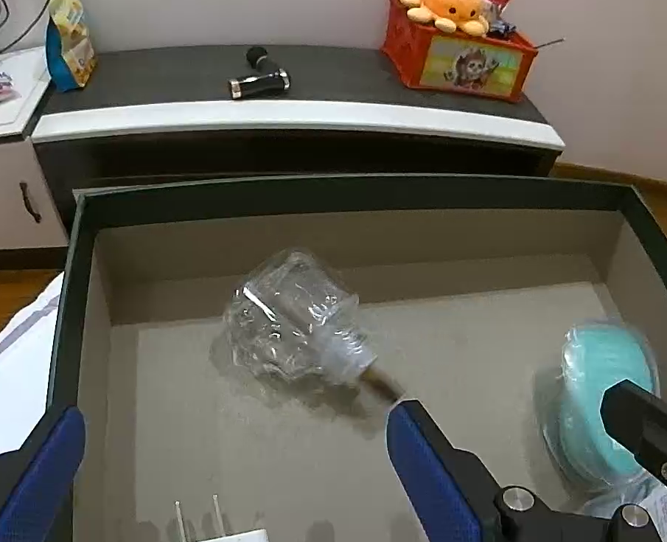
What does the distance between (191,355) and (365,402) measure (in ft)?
0.235

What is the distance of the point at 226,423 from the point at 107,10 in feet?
3.536

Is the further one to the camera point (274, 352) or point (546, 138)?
point (546, 138)

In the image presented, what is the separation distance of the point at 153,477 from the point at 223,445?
0.093 feet

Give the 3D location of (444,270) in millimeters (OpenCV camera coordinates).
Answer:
(55, -1, 217)

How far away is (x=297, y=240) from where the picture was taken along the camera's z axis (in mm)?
185

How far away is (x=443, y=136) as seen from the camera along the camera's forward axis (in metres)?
0.889

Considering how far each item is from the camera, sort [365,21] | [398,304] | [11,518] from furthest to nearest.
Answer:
[365,21]
[398,304]
[11,518]

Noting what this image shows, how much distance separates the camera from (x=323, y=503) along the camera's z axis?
0.481 feet

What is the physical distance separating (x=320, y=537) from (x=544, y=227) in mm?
179

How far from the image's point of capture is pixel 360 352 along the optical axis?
16.7 centimetres

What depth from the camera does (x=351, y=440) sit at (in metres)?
0.163

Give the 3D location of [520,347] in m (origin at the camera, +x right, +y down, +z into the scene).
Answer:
(0.091, 0.035, 0.204)

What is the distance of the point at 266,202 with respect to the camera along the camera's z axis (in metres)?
0.171

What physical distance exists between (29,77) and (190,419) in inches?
38.27

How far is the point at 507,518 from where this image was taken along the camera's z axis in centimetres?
7.1

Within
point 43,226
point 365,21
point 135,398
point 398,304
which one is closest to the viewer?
point 135,398

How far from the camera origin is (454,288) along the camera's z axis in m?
0.216

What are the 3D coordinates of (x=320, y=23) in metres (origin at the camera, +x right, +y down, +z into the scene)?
(-0.005, -0.611, 1.011)

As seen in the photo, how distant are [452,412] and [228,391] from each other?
91 millimetres

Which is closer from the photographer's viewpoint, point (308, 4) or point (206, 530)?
point (206, 530)

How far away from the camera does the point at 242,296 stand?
17.4cm

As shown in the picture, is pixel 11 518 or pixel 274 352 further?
pixel 274 352
